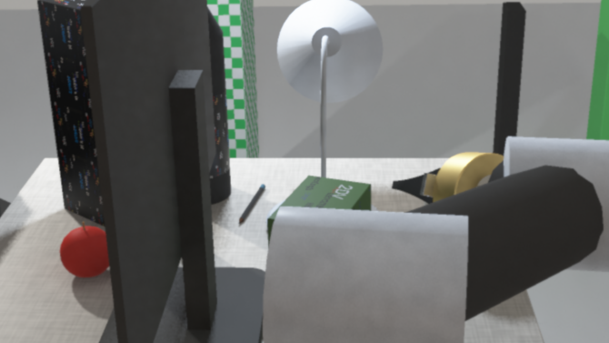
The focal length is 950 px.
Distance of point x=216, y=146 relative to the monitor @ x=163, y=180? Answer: 16 inches
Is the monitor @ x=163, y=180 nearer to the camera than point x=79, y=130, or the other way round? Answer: The monitor @ x=163, y=180
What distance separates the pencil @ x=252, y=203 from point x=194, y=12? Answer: 13 inches
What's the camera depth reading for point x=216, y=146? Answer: 51 inches
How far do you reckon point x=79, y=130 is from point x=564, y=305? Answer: 68 inches
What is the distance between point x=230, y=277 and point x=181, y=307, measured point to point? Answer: 3 inches
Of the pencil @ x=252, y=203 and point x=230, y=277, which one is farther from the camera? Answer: The pencil @ x=252, y=203
